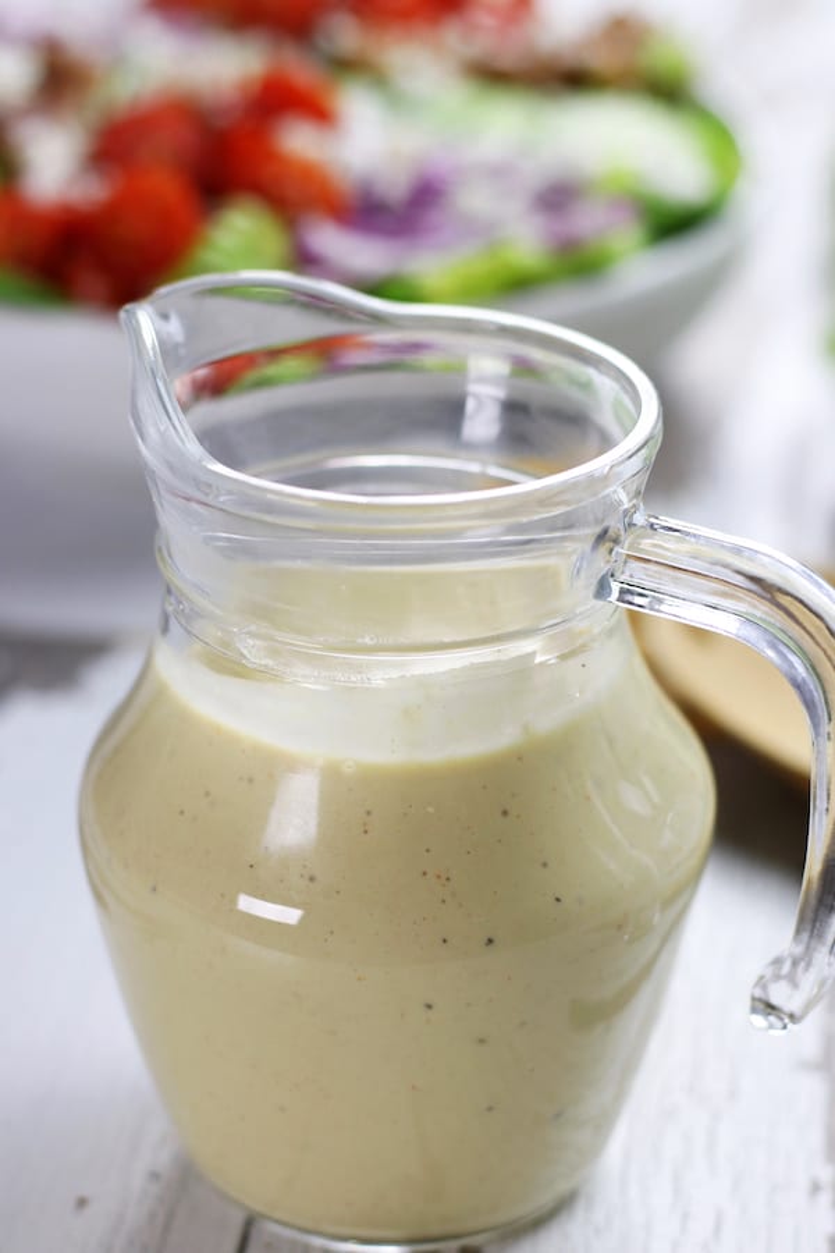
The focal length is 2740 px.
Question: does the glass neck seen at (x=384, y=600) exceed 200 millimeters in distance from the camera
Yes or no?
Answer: Yes

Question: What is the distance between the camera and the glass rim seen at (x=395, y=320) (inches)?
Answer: That's 14.0 inches.

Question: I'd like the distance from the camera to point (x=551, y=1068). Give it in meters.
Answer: Close to 0.332 meters.

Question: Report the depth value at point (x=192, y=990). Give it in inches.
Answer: Its depth is about 12.9 inches.

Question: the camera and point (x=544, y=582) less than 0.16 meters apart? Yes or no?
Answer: No

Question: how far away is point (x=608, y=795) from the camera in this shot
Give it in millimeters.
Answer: About 329 millimeters from the camera.

